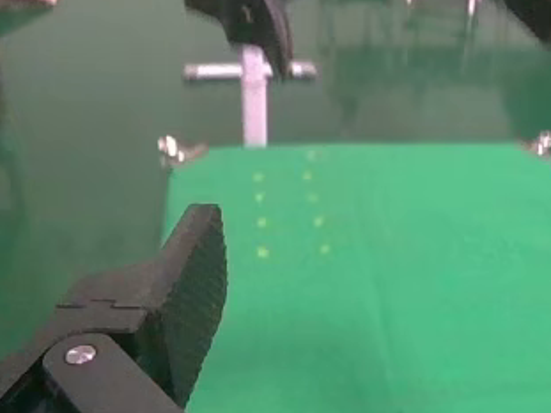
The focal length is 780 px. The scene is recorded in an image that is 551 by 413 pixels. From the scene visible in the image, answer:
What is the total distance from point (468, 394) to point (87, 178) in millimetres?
1267

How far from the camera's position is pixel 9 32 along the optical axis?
2.639 m

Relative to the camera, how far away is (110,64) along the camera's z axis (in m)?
2.390

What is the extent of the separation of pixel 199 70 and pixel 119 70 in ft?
0.804

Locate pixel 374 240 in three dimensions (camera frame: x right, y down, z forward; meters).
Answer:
(0.135, 0.045, 1.032)

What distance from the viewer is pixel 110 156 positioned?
1.946m

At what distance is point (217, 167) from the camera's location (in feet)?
4.045

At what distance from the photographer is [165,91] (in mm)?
2218

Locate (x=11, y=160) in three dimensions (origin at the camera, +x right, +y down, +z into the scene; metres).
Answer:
(-0.604, -0.110, 1.963)

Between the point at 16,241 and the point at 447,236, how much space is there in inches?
39.06

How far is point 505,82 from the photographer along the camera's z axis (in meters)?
2.276

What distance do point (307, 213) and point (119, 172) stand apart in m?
0.878

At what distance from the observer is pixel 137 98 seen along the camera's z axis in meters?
2.187

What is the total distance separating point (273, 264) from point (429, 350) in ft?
0.821

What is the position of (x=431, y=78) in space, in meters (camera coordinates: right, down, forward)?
(0.479, -0.392, 2.321)

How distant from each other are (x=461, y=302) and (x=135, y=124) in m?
1.331

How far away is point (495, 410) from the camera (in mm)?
776

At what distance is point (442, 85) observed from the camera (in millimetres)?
2286
